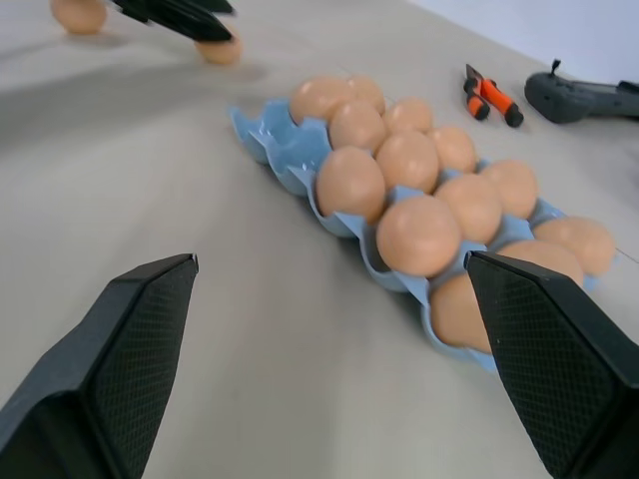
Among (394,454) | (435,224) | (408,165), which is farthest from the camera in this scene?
(408,165)

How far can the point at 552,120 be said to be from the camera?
1.550 ft

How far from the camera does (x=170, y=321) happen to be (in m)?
0.083

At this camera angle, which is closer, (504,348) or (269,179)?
(504,348)

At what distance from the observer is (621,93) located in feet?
1.557

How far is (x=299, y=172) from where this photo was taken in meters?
0.242

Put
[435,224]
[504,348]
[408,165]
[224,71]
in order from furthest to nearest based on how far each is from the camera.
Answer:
1. [224,71]
2. [408,165]
3. [435,224]
4. [504,348]

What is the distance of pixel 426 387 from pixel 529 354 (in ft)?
0.403

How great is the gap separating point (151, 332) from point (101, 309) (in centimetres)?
1.1

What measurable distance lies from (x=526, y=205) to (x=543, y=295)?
20.9 cm

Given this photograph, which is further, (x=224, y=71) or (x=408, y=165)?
(x=224, y=71)

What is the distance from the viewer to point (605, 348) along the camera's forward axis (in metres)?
0.060

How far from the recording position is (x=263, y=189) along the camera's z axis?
0.276 metres

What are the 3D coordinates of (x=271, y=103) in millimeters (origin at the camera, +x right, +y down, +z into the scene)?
(-35, -104, 302)

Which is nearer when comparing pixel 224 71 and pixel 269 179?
pixel 269 179

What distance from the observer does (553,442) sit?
6.8 cm

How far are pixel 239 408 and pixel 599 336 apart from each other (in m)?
0.140

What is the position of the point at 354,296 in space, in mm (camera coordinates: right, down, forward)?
(22, 33, 221)

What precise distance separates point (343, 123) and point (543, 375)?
9.15 inches

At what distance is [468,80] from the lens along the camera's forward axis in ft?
1.582

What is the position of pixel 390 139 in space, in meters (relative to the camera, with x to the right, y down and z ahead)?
(0.049, -0.066, 0.262)

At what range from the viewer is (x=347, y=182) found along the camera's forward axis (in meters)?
0.225

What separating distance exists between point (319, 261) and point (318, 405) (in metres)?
0.087
